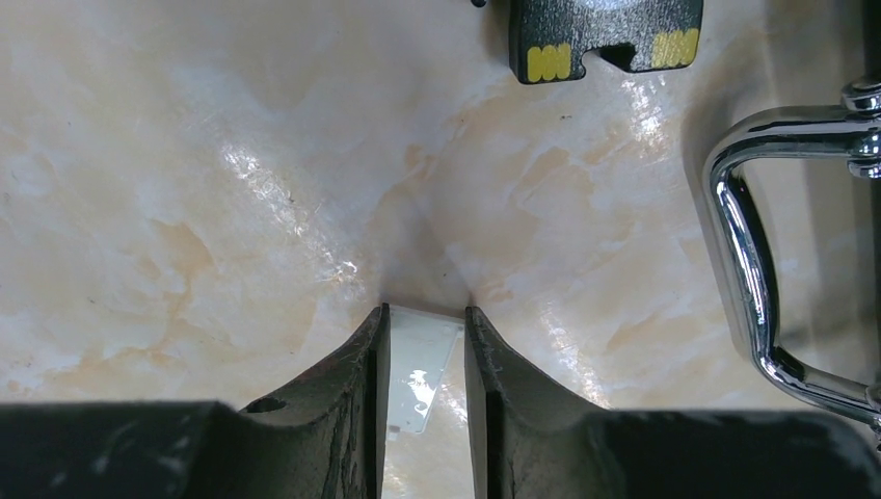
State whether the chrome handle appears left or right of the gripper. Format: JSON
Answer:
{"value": "right"}
